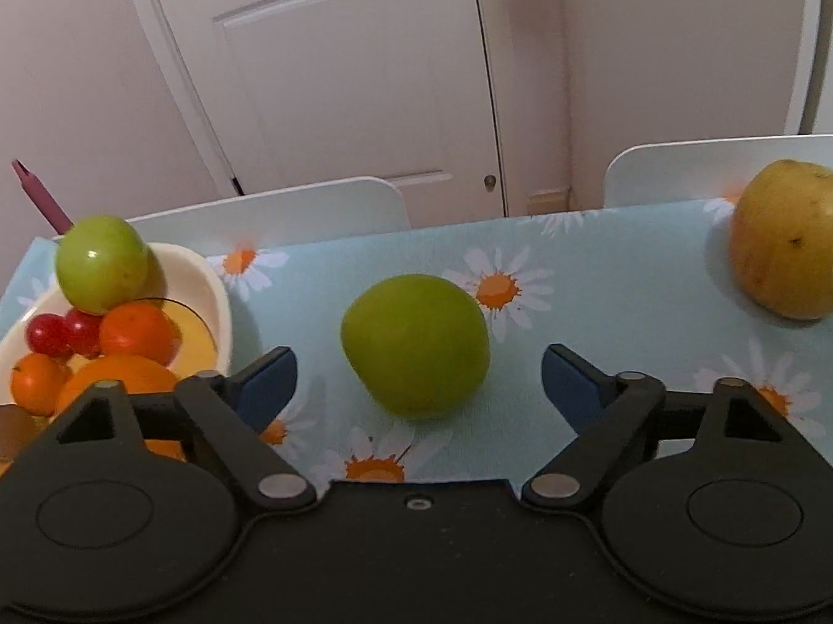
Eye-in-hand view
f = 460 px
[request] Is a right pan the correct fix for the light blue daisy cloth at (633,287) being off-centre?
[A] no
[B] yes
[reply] B
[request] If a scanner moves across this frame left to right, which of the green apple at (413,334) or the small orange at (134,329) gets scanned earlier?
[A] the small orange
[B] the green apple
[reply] A
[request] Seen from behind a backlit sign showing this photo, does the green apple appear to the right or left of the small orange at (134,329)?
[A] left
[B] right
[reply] A
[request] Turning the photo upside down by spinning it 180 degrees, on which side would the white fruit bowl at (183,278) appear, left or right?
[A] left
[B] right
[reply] B
